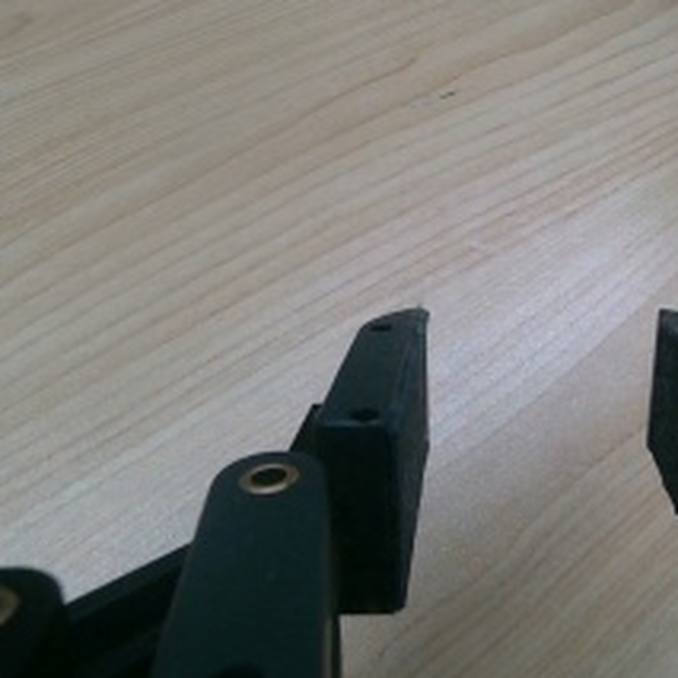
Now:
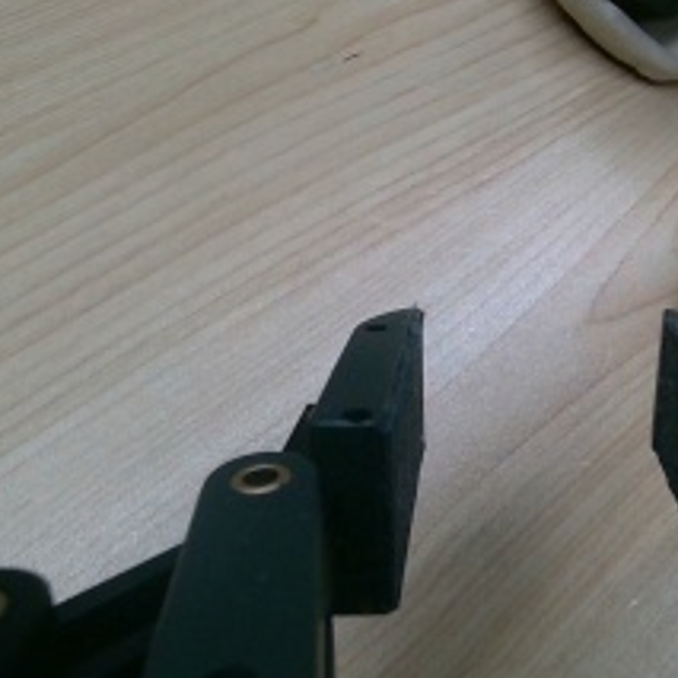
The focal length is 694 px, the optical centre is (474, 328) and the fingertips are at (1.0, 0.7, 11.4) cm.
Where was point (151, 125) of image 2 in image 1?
[269, 150]
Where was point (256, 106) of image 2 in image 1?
[363, 136]
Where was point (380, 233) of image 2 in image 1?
[477, 256]
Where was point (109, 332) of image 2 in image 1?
[236, 333]
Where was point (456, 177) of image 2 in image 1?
[546, 207]
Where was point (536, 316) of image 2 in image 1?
[621, 337]
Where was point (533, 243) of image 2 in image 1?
[617, 270]
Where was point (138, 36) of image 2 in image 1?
[256, 70]
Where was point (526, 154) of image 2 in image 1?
[610, 188]
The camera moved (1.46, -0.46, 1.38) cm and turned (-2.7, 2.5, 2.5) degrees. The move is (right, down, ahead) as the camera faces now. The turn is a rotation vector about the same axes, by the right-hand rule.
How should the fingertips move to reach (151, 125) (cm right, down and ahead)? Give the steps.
Match in image 1: (269, 150)
Lens distortion: small
Corrected for the turn = (269, 150) rotated by (2.7, -2.5, -2.5) degrees = (224, 122)
Parallax in x = 224 − 151 = 73 px
Pixels from centre = 224 − 474 = -250 px
Depth = (focal length × move right − pixels from centre × move ahead) / parallax = (694 × 1.46 − (-250) × 1.38) / 73 = (1013.24 − (-345)) / 73 = 1358.24 / 73 = 18.6 cm
Right of the camera ≈ -8.8 cm
Down from the camera ≈ -5.5 cm
Offset = (right, down, depth) − fingertips = (-8.8, -5.5, 18.6) − (1.0, 0.7, 11.4) = (-9.8, -6.2, 7.2) cm
Between the fingers? no
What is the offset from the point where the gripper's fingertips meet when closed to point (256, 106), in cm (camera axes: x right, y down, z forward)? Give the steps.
Match in image 1: (363, 136)
Lens distortion: small
Corrected for the turn = (363, 136) rotated by (2.7, -2.5, -2.5) degrees = (321, 104)
Parallax in x = 321 − 256 = 65 px
Pixels from centre = 321 − 474 = -153 px
Depth = (focal length × move right − pixels from centre × move ahead) / parallax = (694 × 1.46 − (-153) × 1.38) / 65 = (1013.24 − (-211.14)) / 65 = 1224.38 / 65 = 18.8 cm
Right of the camera = (x − centre x) × depth / focal length = (256 − 474) × 18.8 / 694 = -5.9 cm
Down from the camera = (y − centre y) × depth / focal length = (106 − 328) × 18.8 / 694 = -6.0 cm
Offset = (right, down, depth) − fingertips = (-5.9, -6.0, 18.8) − (1.0, 0.7, 11.4) = (-6.9, -6.7, 7.4) cm
Between the fingers? no
